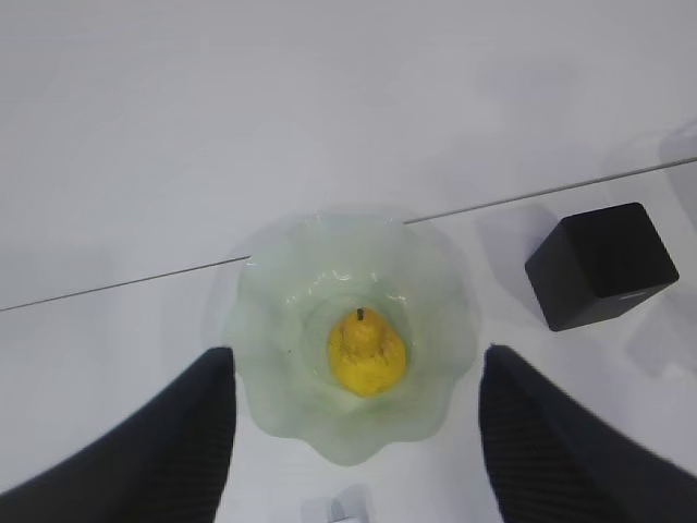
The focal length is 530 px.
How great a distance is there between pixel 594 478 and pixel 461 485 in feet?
1.420

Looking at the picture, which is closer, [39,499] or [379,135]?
[39,499]

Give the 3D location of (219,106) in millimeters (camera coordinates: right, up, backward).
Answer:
(-151, 161, -627)

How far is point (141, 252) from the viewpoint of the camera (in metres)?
0.551

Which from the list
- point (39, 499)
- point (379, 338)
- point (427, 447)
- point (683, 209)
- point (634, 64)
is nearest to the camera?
point (39, 499)

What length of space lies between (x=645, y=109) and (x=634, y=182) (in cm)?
10.4

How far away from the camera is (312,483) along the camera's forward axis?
1.514 ft

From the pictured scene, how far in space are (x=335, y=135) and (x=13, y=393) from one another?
40.8 cm

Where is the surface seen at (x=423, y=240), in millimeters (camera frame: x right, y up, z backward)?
(70, 4, -505)

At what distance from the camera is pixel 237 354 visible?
1.498 ft

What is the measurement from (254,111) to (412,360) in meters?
0.336

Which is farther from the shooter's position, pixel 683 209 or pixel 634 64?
pixel 634 64

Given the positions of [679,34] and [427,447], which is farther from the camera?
[679,34]

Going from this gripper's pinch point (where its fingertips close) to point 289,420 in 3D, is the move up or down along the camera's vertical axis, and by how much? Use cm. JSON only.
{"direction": "down", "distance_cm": 11.4}

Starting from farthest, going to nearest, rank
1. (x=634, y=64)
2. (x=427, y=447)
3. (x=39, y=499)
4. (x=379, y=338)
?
(x=634, y=64) → (x=427, y=447) → (x=379, y=338) → (x=39, y=499)

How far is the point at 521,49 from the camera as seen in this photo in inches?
26.18

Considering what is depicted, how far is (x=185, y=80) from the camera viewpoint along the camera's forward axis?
0.642 metres

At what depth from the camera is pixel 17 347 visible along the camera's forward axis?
1.673ft

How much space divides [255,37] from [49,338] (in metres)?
0.416

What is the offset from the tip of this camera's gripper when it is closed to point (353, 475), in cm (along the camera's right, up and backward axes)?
(0.2, -16.8, -34.4)

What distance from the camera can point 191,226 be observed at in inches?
22.17

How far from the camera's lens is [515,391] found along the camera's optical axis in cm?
9.8

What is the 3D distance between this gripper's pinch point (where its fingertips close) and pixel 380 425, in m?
0.351

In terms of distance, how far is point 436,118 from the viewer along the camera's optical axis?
2.042 ft

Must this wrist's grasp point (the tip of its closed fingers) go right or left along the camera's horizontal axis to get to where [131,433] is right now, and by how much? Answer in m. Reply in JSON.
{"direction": "left", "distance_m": 0.035}

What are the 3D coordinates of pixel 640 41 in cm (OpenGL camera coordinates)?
(36.3, 25.1, -67.1)

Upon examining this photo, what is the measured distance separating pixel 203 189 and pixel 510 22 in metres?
0.436
